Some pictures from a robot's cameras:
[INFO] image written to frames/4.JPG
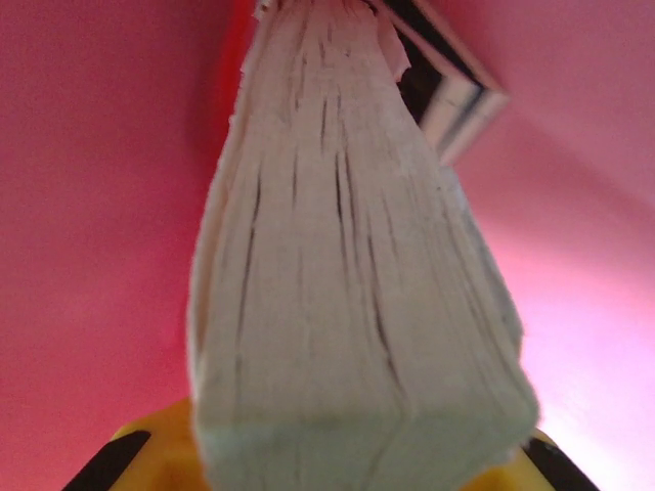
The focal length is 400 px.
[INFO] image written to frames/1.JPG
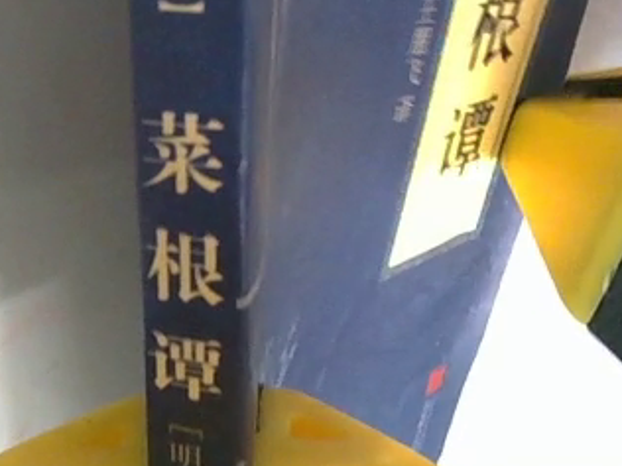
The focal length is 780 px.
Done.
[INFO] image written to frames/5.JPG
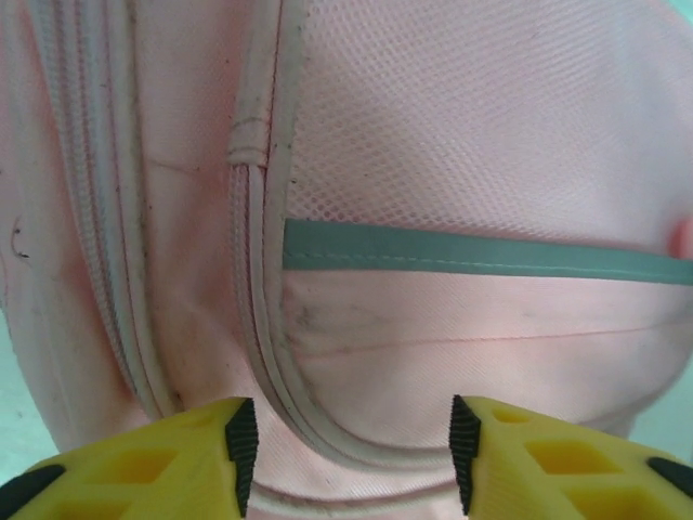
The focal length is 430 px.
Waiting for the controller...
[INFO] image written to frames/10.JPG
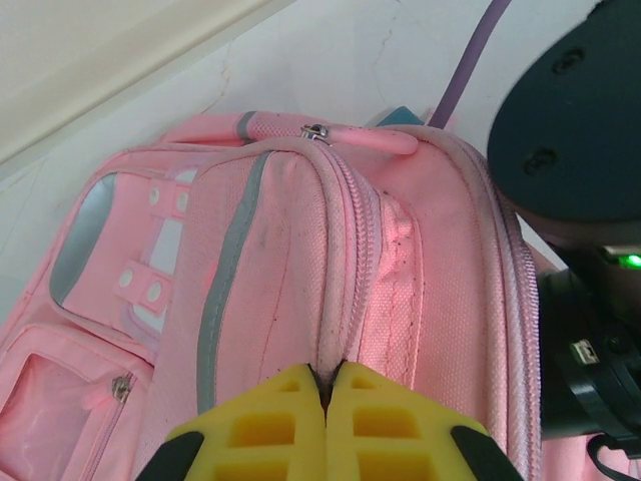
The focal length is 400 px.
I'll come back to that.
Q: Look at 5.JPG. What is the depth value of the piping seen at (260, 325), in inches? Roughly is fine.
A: 3 inches
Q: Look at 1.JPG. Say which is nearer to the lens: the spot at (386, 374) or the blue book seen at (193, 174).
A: the blue book seen at (193, 174)
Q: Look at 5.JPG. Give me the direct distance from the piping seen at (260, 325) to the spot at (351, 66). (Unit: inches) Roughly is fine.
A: 2 inches
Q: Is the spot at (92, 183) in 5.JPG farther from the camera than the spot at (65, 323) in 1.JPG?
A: no
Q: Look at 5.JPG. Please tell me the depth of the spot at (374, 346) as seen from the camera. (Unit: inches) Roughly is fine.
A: 4 inches
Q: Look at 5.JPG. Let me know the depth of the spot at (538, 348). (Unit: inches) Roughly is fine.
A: 5 inches
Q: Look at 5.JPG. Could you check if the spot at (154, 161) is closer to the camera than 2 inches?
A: no
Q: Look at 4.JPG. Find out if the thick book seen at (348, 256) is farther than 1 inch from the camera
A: yes
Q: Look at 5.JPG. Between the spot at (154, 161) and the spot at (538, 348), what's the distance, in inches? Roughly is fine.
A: 5 inches
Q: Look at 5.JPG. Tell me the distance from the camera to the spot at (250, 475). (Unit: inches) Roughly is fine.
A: 4 inches
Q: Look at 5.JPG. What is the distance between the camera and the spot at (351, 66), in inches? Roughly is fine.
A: 3 inches
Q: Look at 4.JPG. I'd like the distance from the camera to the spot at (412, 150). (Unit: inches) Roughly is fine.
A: 3 inches
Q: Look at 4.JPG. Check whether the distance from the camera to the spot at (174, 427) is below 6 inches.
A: yes
